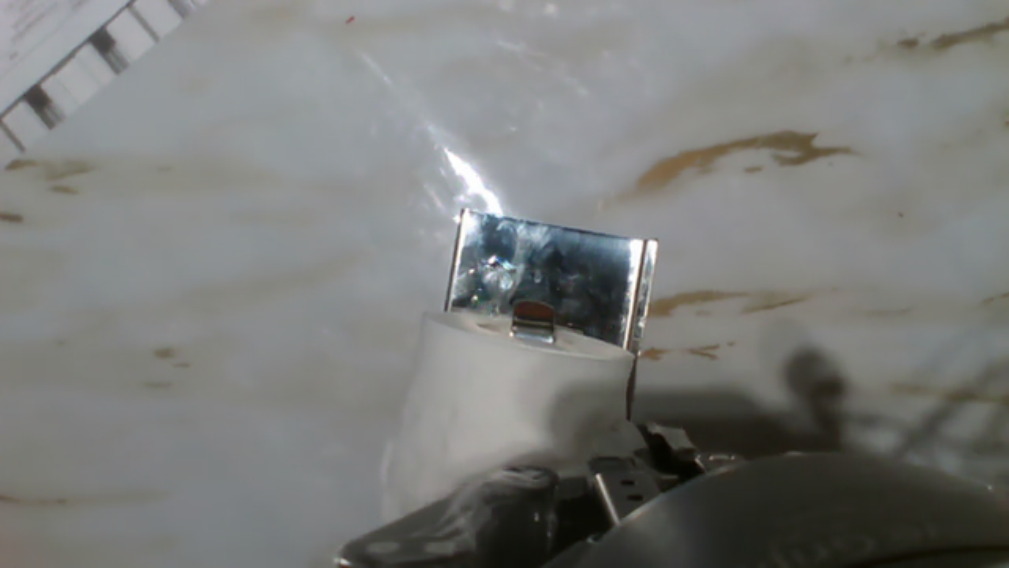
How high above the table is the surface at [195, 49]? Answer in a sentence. The surface at [195, 49] is 0.00 metres above the table.
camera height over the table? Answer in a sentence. The camera is 0.37 metres above the table.
